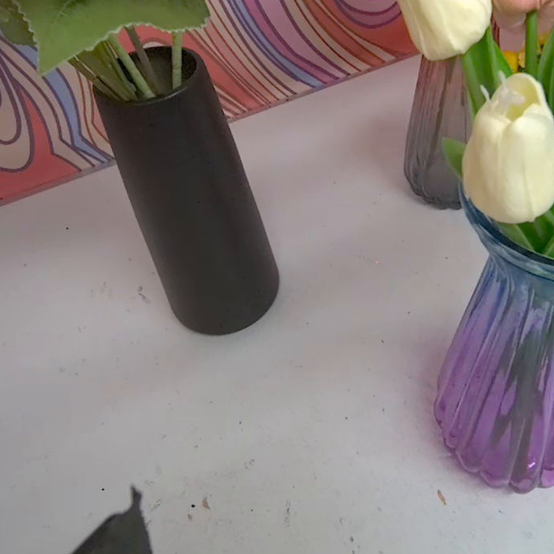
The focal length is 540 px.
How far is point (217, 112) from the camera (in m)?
0.363
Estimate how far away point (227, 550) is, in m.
0.353
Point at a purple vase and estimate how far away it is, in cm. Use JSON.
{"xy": [527, 347], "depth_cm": 27.9}
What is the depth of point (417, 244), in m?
0.522
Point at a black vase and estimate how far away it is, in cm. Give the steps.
Position in the image: (173, 146)
Opposite edges: (136, 217), (247, 178)
Apparent size = √((247 − 136)² + (217 − 178)²) = 118 px
True size ≈ 8.1 cm
Depth = focal length × true size ÷ apparent size = 540 × 8.1 ÷ 118 = 37.1 cm
